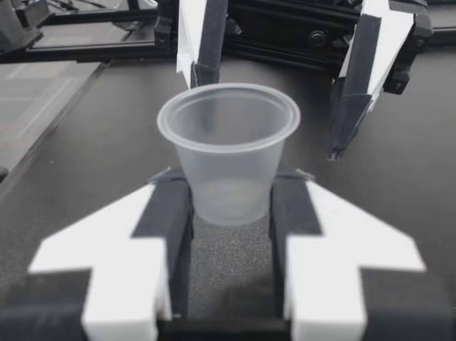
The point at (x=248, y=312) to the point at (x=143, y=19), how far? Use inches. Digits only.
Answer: 26.4
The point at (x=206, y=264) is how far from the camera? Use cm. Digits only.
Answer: 32.8
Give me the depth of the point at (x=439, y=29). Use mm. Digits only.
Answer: 590
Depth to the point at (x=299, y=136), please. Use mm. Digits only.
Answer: 459
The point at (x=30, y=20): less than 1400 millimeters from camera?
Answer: yes
